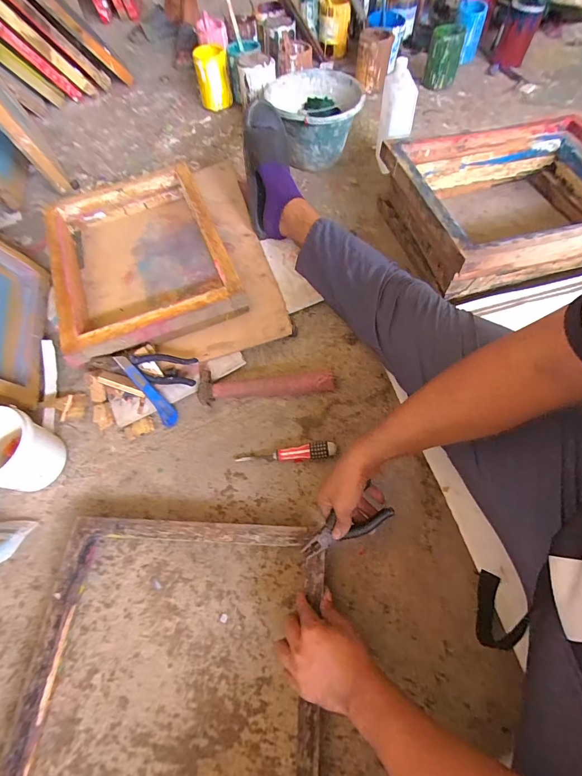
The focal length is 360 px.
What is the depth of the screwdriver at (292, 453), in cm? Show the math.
Opposite edges: (237, 462), (337, 448)
Real span parallel to the image plane ≈ 18.3 cm
Apparent span = √((337 − 237)² + (462 − 448)²) = 101 px
Depth = focal length × real span / apparent span = 360 × 18.3 / 101 = 65.2 cm
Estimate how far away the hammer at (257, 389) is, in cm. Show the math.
Opposite edges: (197, 387), (335, 387)
Real span parallel to the image plane ≈ 27.2 cm
Apparent span = 335 − 197 = 138 px
Depth = focal length × real span / apparent span = 360 × 27.2 / 138 = 71.0 cm
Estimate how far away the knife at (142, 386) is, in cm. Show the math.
Opposite edges: (122, 355), (175, 425)
Real span parallel to the image plane ≈ 17.1 cm
Apparent span = √((175 − 122)² + (425 − 355)²) = 88 px
Depth = focal length × real span / apparent span = 360 × 17.1 / 88 = 70.0 cm
